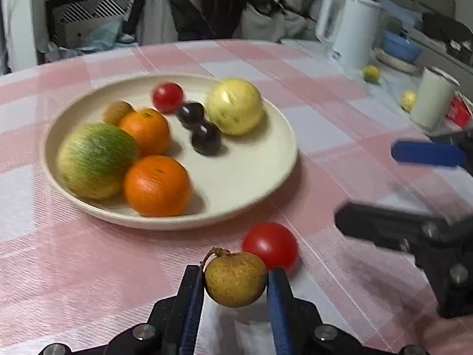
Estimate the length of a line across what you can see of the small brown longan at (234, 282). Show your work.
Physical size: about 2.3 cm
Opposite edges: (232, 307), (238, 252)
Size in pixels = sqrt((238 - 232)^2 + (307 - 252)^2) = 55 px
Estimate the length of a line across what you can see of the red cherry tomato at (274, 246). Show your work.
Physical size: about 3.1 cm
Opposite edges: (250, 230), (298, 263)
Size in pixels = sqrt((298 - 250)^2 + (263 - 230)^2) = 58 px
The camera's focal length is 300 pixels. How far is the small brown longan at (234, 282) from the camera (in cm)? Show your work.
Distance from the camera = focal length * physical size / size in pixels = 300 * 2.3 / 55 = 12.5 cm
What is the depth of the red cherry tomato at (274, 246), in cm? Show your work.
Distance from the camera = focal length * physical size / size in pixels = 300 * 3.1 / 58 = 16.0 cm
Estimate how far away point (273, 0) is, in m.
1.020
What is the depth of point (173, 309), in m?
0.093
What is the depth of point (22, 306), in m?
0.126
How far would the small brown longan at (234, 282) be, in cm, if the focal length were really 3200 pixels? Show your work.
Distance from the camera = focal length * physical size / size in pixels = 3200 * 2.3 / 55 = 133.8 cm
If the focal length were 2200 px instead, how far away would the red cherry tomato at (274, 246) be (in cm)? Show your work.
Distance from the camera = focal length * physical size / size in pixels = 2200 * 3.1 / 58 = 117.6 cm
